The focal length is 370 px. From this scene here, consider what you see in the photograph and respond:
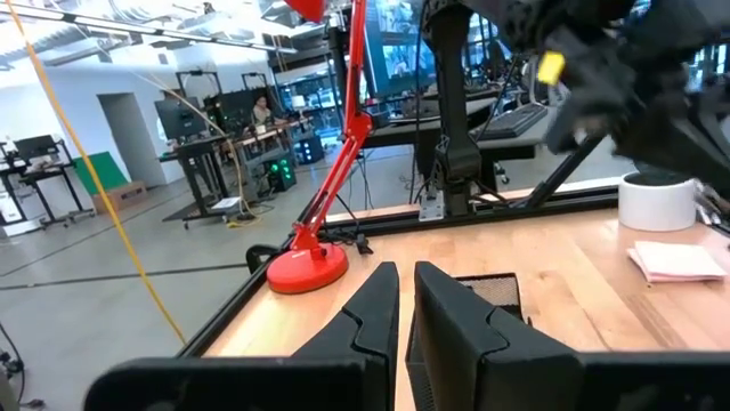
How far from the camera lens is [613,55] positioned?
1.009 ft

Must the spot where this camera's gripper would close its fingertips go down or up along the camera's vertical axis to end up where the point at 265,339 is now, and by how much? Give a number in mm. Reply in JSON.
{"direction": "down", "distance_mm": 157}

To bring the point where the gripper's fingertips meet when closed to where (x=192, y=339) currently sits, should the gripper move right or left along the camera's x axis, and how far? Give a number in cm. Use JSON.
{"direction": "left", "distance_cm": 25.5}

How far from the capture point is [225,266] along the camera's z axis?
2.935 metres

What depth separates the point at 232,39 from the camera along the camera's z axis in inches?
197.23

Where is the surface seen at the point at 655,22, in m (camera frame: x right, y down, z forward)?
(0.219, -0.143, 0.279)

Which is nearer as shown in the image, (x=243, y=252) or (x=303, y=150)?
(x=243, y=252)

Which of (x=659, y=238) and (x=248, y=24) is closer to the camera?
(x=659, y=238)

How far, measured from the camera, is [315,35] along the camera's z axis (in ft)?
17.040

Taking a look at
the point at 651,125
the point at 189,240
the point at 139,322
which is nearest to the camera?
the point at 651,125

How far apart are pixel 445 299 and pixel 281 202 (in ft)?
14.577

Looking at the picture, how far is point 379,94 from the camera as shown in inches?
50.63

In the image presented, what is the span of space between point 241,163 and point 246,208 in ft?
1.848

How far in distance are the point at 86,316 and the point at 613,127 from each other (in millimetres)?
3298

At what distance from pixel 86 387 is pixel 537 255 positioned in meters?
2.270

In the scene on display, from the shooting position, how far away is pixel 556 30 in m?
0.350

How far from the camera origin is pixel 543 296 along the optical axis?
0.462 meters

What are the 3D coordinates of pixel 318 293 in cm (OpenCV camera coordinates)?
(-7.9, 13.4, 58.8)

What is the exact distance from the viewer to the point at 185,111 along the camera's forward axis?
381.6 centimetres

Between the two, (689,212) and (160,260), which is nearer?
(689,212)

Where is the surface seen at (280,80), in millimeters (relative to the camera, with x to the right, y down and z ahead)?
(-1249, -1831, 5221)

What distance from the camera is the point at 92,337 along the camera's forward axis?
2301 millimetres

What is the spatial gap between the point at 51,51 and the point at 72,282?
352.4cm

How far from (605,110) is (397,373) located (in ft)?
1.034

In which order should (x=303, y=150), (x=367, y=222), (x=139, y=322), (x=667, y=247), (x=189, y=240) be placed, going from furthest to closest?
(x=303, y=150), (x=189, y=240), (x=139, y=322), (x=367, y=222), (x=667, y=247)

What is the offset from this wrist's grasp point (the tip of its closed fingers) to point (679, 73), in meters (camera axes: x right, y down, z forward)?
(0.236, -0.127, 0.180)

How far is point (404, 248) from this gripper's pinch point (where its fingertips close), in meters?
0.576
